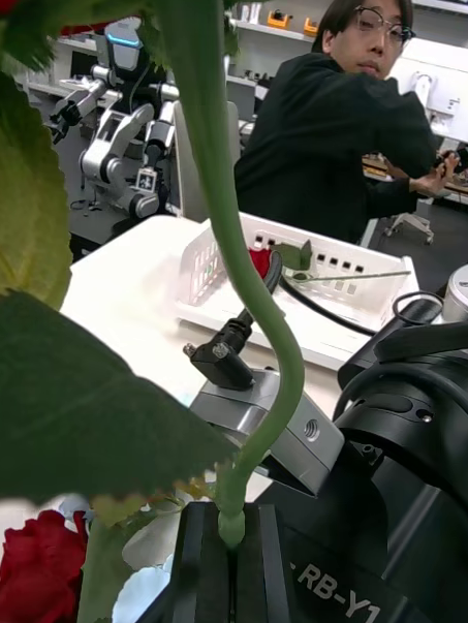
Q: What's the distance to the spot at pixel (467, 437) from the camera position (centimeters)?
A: 17.0 centimeters
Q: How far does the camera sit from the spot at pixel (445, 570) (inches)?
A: 5.6 inches
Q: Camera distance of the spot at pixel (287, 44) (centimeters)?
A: 515.6 centimeters
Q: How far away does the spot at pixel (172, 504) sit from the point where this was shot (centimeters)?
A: 36.9 centimeters
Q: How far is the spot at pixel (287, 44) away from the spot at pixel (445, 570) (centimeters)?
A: 615.8 centimeters
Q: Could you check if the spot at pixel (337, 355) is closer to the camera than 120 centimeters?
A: Yes
